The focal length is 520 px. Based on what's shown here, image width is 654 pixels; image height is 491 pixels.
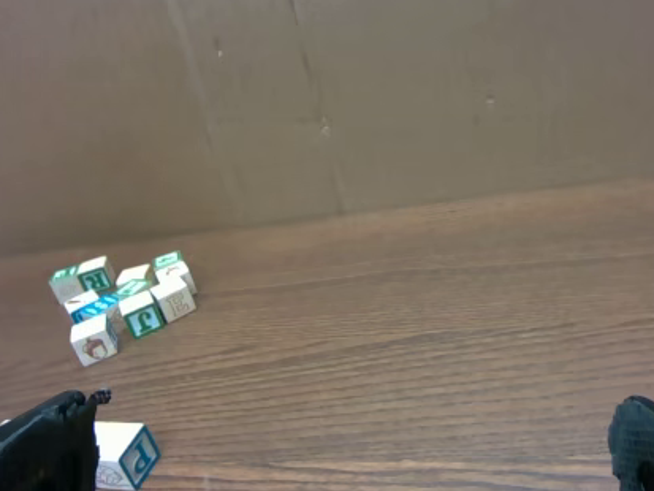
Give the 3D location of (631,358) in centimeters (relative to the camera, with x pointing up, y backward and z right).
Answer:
(-7.5, -32.5, 20.0)

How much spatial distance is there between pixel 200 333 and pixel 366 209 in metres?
0.265

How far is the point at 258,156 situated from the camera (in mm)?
650

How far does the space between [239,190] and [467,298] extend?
0.363m

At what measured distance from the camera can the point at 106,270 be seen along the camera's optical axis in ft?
2.032

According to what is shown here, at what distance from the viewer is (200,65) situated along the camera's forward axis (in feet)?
2.006

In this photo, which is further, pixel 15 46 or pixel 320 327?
pixel 15 46

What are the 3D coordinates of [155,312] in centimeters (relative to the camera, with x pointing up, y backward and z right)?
(-6.4, -50.5, -16.2)

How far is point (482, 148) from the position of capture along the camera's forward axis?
57.5cm

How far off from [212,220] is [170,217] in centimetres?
6.5

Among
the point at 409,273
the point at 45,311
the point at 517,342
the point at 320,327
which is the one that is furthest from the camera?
the point at 45,311

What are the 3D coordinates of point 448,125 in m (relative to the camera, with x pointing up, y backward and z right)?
(0.136, -0.572, 0.139)

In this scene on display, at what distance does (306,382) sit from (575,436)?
0.617ft

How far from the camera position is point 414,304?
44.1 cm

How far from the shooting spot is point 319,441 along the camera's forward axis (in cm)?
33.5

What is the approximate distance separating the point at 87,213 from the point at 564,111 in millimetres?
653

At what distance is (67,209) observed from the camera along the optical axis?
77.7 centimetres

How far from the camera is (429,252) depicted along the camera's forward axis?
20.23 inches

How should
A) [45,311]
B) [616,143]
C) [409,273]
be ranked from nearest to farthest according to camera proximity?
[409,273], [616,143], [45,311]

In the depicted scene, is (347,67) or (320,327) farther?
(347,67)

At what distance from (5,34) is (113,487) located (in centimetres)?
58.8

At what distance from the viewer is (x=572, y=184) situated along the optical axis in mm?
568

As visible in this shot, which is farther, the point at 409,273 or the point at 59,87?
the point at 59,87
